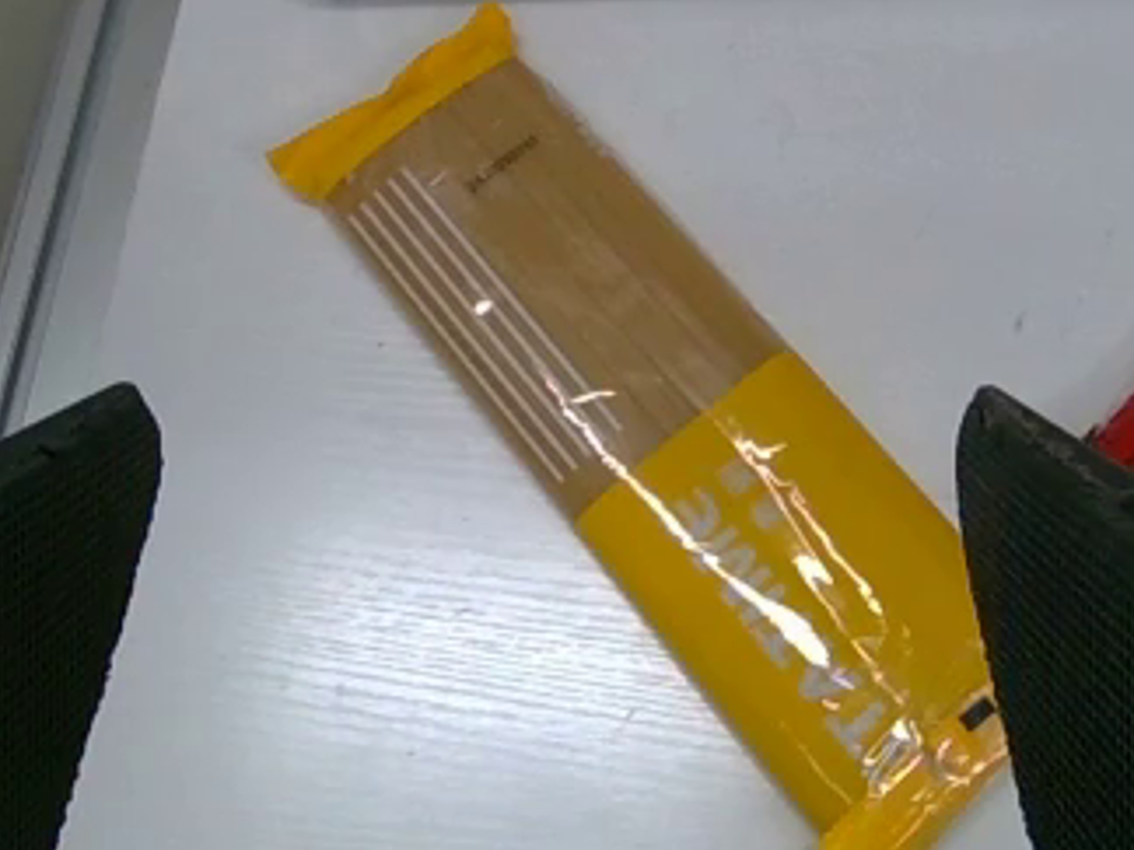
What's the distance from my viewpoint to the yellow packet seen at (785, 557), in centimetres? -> About 38.1 cm from the camera.
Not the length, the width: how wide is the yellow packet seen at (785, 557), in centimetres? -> roughly 8.0 cm
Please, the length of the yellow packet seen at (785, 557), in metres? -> I make the yellow packet seen at (785, 557) about 0.271 m.
